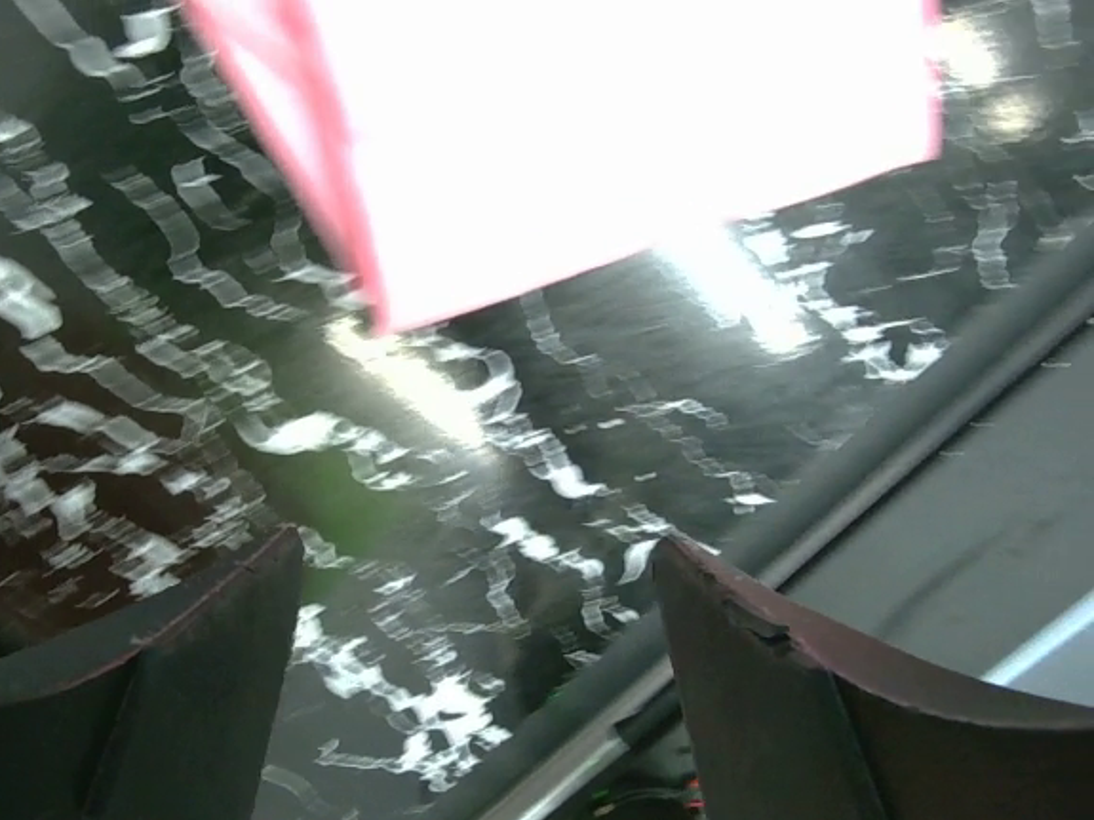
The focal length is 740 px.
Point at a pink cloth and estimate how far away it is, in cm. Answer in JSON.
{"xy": [478, 145], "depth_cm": 25.1}
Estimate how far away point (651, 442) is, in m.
0.32
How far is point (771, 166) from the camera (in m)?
0.26
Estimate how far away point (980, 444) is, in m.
0.33
